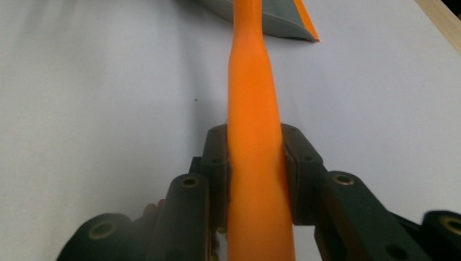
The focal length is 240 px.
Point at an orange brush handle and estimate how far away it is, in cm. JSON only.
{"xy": [260, 226], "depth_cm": 7.2}
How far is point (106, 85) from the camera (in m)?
0.182
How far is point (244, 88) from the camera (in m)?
0.097
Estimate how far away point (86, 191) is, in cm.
13.8
